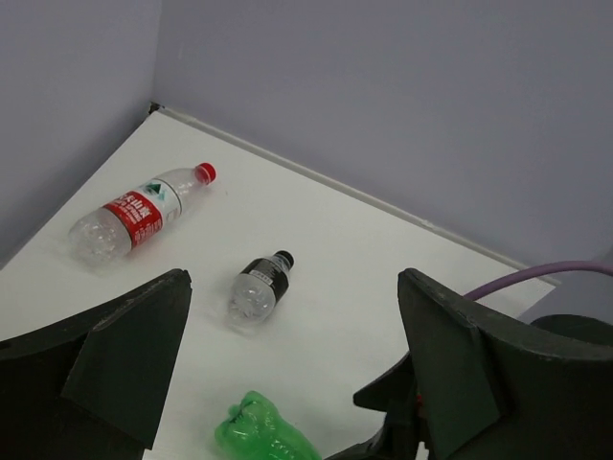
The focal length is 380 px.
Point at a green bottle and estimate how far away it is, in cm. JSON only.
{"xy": [254, 433], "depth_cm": 34.0}
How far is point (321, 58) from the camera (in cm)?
62.5
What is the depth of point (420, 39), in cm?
58.4
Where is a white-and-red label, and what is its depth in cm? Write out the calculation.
Location: (149, 206)
Opposite edges: (133, 190), (160, 229)
Size in pixels = √((160 − 133)² + (229 − 190)²) = 47 px
True size ≈ 5.8 cm
Distance = focal length × true size / size in pixels = 380 × 5.8 / 47 = 46.9 cm
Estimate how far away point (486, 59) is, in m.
0.59
